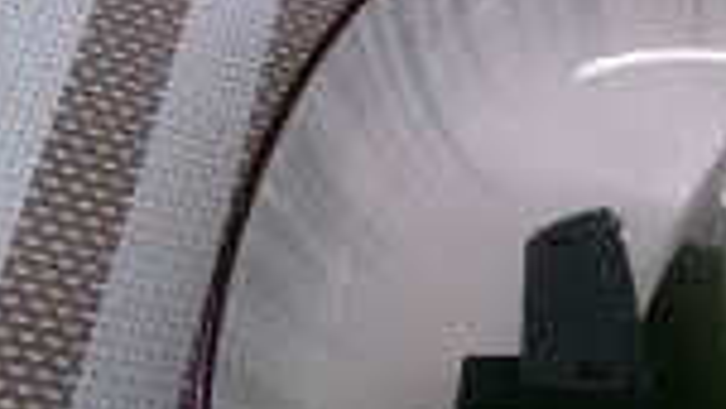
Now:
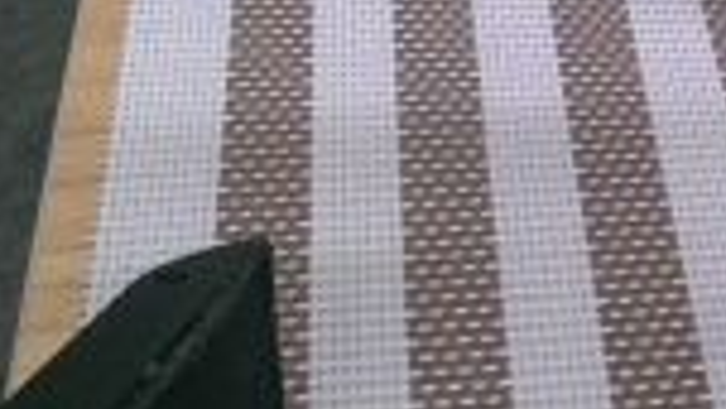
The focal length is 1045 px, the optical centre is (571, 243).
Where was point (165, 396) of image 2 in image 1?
on the gripper
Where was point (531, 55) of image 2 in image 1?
out of view
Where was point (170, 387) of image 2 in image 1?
on the gripper
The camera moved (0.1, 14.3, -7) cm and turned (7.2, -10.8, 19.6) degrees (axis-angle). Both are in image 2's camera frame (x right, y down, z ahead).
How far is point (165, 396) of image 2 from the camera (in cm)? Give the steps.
Match in image 1: it moves with the camera, so can't triangulate
Estimated depth ~ 7.0 cm
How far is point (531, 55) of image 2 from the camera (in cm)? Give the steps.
Match in image 1: out of view, so can't triangulate
Estimated depth ~ 14.6 cm
